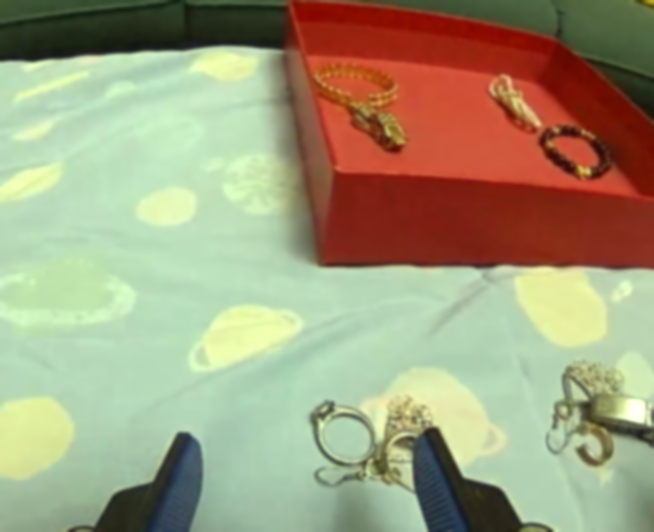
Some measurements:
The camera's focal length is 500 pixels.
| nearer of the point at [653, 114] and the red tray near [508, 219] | red tray near [508, 219] |
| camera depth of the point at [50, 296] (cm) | 18.6 |
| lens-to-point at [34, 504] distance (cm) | 12.5 |
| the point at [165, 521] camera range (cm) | 8.4 |
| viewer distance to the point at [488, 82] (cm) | 39.0 |
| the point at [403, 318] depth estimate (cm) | 20.0 |
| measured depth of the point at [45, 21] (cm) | 73.1 |
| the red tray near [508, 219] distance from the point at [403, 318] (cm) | 6.3 |
